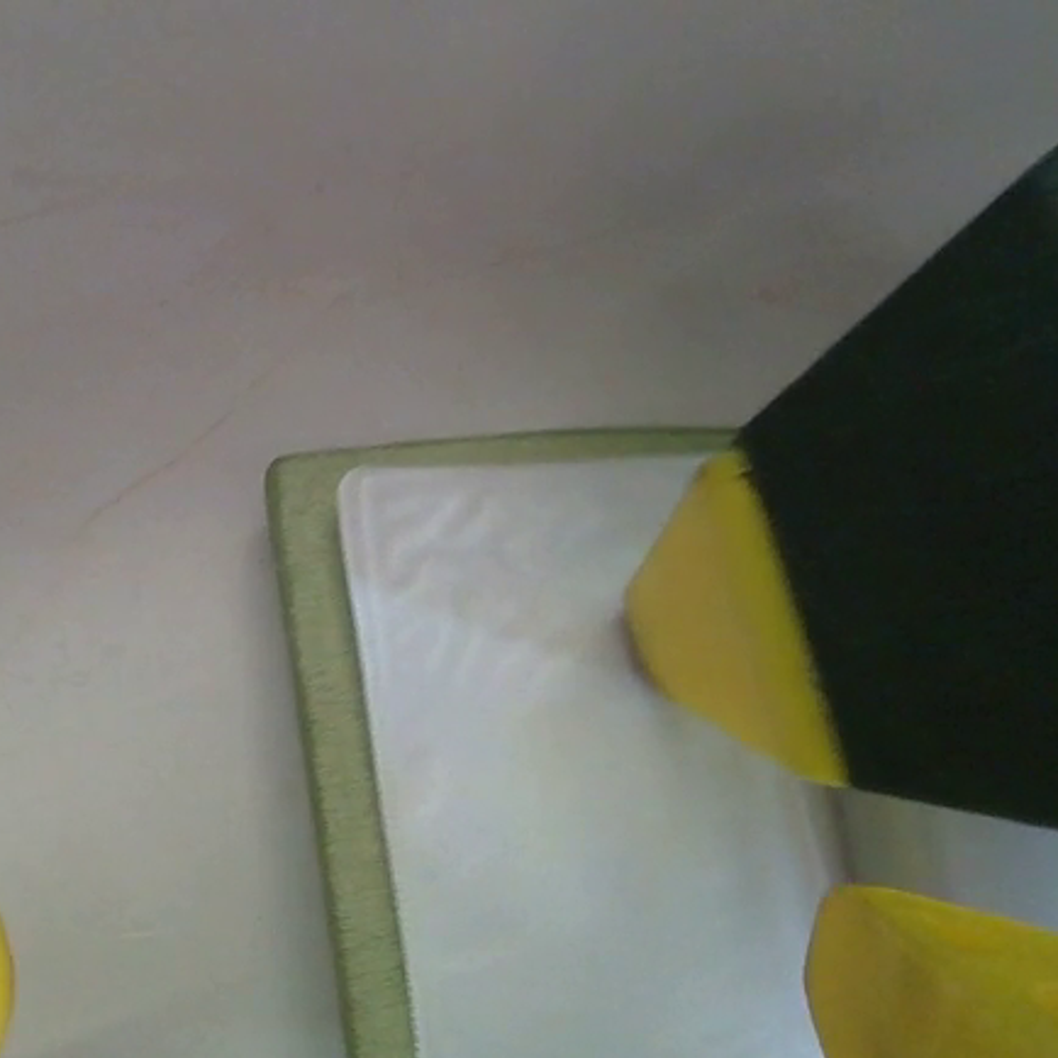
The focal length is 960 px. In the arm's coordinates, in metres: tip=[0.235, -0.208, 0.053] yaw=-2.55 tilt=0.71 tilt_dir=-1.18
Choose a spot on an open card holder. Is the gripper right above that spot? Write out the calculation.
Open card holder: pixel (342, 805)
Spot straight below the gripper: (359, 906)
Offset right in the image ≈ -0.003 m
Offset up in the image ≈ 0.014 m
Image right, in the arm's axes = (cos(yaw), sin(yaw)) = (cos(-2.55), sin(-2.55)) = (-0.830, -0.558)
Image up, in the arm's axes = (-sin(yaw), cos(yaw)) = (0.558, -0.830)
Move = offset right × image right + offset up × image up = -0.003 × (-0.830, -0.558) + 0.014 × (0.558, -0.830) = (0.010, -0.010) m
Goal = tip + move = (0.235, -0.208) + (0.010, -0.010) = (0.245, -0.218) m
Length of the move = √(0.010² + (-0.010)²) = 0.014 m
Lined up (within 0.02 m)? 0.014 < 0.02, so yes
